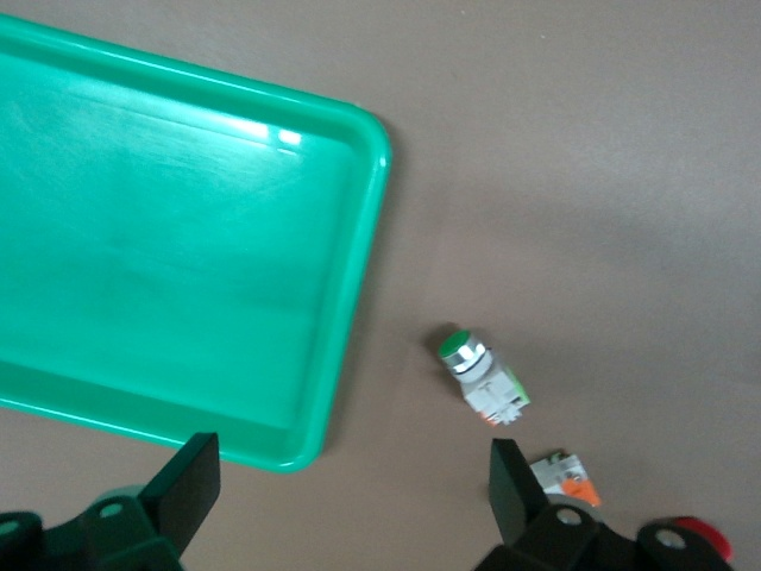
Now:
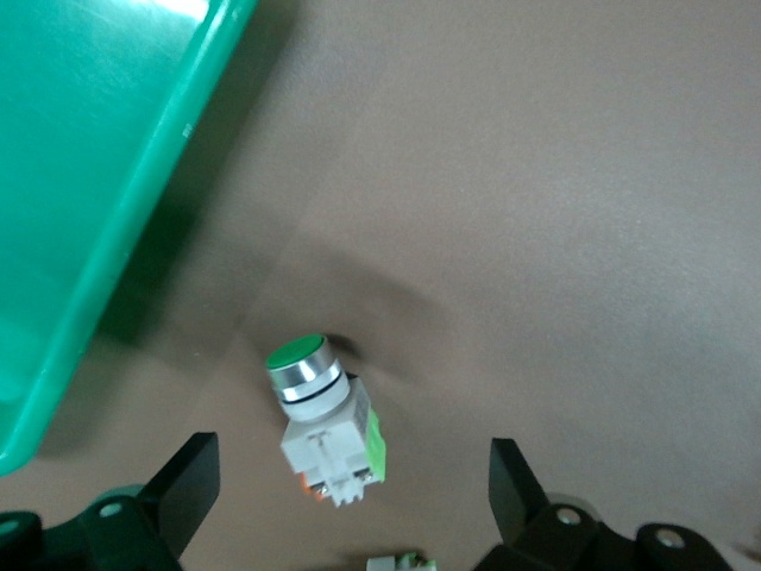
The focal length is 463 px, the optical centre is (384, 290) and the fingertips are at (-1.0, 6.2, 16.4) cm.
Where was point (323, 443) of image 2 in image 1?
[489, 389]
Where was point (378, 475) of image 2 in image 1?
[525, 400]
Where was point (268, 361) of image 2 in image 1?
[439, 353]
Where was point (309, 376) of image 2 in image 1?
[467, 356]
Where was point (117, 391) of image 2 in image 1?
[349, 403]
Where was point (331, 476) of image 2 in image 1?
[498, 407]
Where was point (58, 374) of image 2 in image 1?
[323, 405]
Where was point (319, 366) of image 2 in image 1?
[471, 349]
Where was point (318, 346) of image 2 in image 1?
[467, 338]
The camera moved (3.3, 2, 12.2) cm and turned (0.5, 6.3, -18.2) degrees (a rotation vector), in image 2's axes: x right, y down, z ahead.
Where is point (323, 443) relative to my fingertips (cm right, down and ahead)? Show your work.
Match in image 1: (489, 389)
Lens distortion: small
Corrected for the turn = (489, 389) rotated by (-0.5, -6.3, 18.2) degrees = (402, 411)
Parallax in x = 402 - 323 = 79 px
Pixels from centre = 402 - 384 = 18 px
Depth = (focal length × move right - pixels from centre × move ahead) / parallax = (463 × 3.3 - 18 × 12.2) / 79 = (1527.9 - 219.6) / 79 = 1308.3 / 79 = 16.6 cm
Right of the camera = (x - centre x) × depth / focal length = (323 - 384) × 16.6 / 463 = -2.2 cm
Down from the camera = (y - centre y) × depth / focal length = (443 - 290) × 16.6 / 463 = 5.5 cm
From the fingertips = (right, down, depth) - fingertips = (-2.2, 5.5, 16.6) - (-1.0, 6.2, 16.4) = (-1.2, -0.7, 0.2) cm
Between the fingers? yes
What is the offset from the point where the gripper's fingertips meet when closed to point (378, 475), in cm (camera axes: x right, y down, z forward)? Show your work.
Match in image 1: (525, 400)
Lens distortion: small
Corrected for the turn = (525, 400) rotated by (-0.5, -6.3, 18.2) degrees = (431, 432)
Parallax in x = 431 - 378 = 53 px
Pixels from centre = 431 - 384 = 47 px
Depth = (focal length × move right - pixels from centre × move ahead) / parallax = (463 × 3.3 - 47 × 12.2) / 53 = (1527.9 - 573.4) / 53 = 954.5 / 53 = 18.0 cm
Right of the camera = (x - centre x) × depth / focal length = (378 - 384) × 18.0 / 463 = -0.2 cm
Down from the camera = (y - centre y) × depth / focal length = (475 - 290) × 18.0 / 463 = 7.2 cm
From the fingertips = (right, down, depth) - fingertips = (-0.2, 7.2, 18.0) - (-1.0, 6.2, 16.4) = (0.8, 1.0, 1.6) cm
Between the fingers? no
